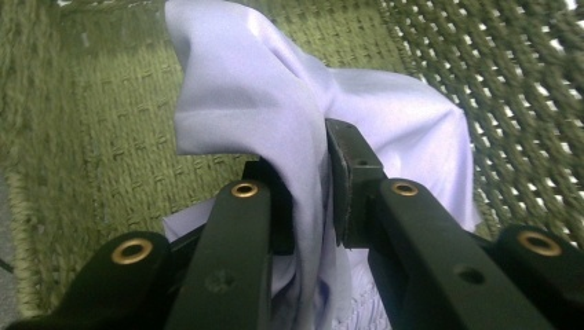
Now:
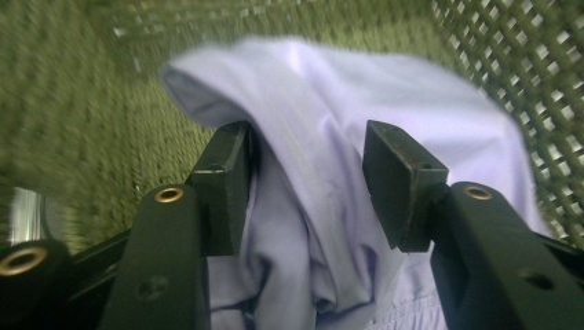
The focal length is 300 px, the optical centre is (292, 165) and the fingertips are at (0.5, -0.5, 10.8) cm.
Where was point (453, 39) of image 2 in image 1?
[398, 28]
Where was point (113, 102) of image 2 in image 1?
[60, 76]
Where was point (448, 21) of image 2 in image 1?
[393, 10]
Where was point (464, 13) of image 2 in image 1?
[407, 2]
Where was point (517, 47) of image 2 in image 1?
[448, 35]
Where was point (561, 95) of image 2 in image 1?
[483, 75]
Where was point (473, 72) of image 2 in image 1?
[414, 59]
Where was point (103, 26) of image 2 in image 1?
out of view
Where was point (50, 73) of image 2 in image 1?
out of view
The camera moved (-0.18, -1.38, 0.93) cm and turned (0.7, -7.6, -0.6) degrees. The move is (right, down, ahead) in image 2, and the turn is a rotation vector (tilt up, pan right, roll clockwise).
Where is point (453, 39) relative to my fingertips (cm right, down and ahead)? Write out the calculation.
Same point in image 1: (398, 28)
Lens distortion: small
Without the rotation = (398, 28) rotated by (-0.7, 7.6, 0.6) degrees = (446, 26)
Shift in y = 26 − 39 = -13 px
Pixels from centre = 26 − 165 = -139 px
Depth = (focal length × move down − pixels from centre × move ahead) / shift = (300 × (-1.38) − (-139) × 0.93) / (-13) = (-414 − (-129.27)) / (-13) = -284.73 / (-13) = 21.9 cm
Right of the camera ≈ 11.9 cm
Down from the camera ≈ -9.3 cm
From the fingertips = (right, down, depth) − fingertips = (11.9, -9.3, 21.9) − (0.5, -0.5, 10.8) = (11.4, -8.8, 11.1) cm
Would the fingertips close on that exact spot? no
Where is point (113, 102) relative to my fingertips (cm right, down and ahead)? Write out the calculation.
Same point in image 1: (60, 76)
Lens distortion: small
Without the rotation = (60, 76) rotated by (-0.7, 7.6, 0.6) degrees = (119, 85)
Shift in y = 85 − 102 = -17 px
Pixels from centre = 85 − 165 = -80 px
Depth = (focal length × move down − pixels from centre × move ahead) / shift = (300 × (-1.38) − (-80) × 0.93) / (-17) = (-414 − (-74.4)) / (-17) = -339.6 / (-17) = 20.0 cm
Right of the camera = (x − centre x) × depth / focal length = (113 − 292) × 20.0 / 300 = -11.9 cm
Down from the camera = (y − centre y) × depth / focal length = (102 − 165) × 20.0 / 300 = -4.2 cm
From the fingertips = (right, down, depth) − fingertips = (-11.9, -4.2, 20.0) − (0.5, -0.5, 10.8) = (-12.4, -3.7, 9.2) cm
Would the fingertips close on that exact spot? no
